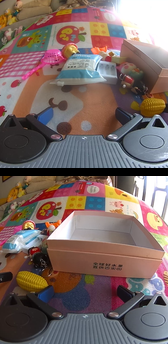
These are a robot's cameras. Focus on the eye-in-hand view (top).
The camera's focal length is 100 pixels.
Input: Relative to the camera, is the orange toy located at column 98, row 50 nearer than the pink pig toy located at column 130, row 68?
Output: no
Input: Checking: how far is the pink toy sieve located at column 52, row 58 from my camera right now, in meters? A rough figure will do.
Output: 0.28 m
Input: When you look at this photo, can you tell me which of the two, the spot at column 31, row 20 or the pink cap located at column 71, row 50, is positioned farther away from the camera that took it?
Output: the spot at column 31, row 20
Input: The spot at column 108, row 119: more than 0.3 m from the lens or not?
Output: no
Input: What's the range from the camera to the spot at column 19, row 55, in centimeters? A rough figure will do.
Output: 35 cm
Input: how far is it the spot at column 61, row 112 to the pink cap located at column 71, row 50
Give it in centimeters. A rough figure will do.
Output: 18 cm
